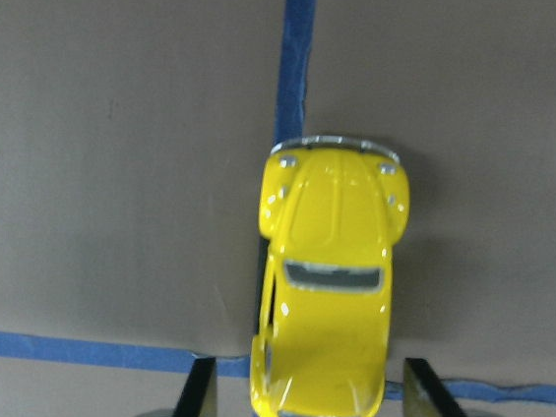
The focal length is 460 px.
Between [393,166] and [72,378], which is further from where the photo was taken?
[72,378]

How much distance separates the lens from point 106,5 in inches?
5.92

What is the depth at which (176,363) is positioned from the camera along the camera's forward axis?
0.173 m

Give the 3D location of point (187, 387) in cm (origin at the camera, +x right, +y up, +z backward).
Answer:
(-2.7, -5.3, -13.5)

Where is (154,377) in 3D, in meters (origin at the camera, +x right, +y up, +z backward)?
(-0.048, -0.065, -0.174)

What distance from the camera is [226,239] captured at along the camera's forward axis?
164 mm

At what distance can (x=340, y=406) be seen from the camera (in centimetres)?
14.1

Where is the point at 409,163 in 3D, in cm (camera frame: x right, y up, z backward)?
(4.6, 1.6, -15.9)

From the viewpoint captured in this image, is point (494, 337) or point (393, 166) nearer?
point (393, 166)

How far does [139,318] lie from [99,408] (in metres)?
0.042

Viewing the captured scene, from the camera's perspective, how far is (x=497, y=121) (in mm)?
157

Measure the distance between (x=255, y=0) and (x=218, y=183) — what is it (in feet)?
0.203

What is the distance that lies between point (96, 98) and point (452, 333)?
0.504 ft

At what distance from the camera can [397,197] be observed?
14.3 centimetres

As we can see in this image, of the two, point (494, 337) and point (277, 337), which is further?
point (494, 337)

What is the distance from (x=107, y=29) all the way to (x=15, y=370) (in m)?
0.132

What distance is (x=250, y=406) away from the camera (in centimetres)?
17.6

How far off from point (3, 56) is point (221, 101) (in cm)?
7.5

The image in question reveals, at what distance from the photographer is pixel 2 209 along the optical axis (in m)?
0.163

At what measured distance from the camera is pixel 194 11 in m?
0.151

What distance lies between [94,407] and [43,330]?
0.036m
